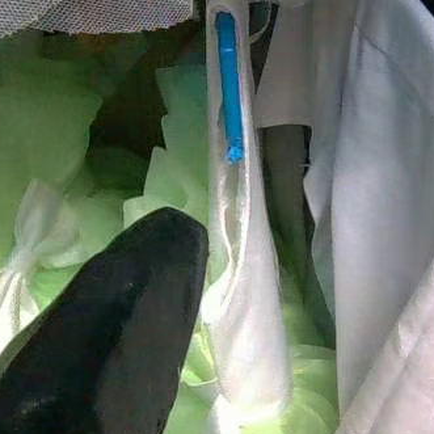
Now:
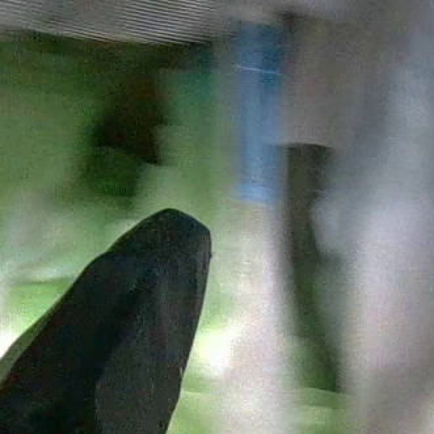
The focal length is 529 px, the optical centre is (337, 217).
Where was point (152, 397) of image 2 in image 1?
on the gripper
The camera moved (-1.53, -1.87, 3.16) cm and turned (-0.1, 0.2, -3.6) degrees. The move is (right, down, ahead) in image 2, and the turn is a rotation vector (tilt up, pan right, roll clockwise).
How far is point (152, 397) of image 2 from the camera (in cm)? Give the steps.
Match in image 1: it moves with the camera, so can't triangulate
Estimated depth ~ 7.6 cm
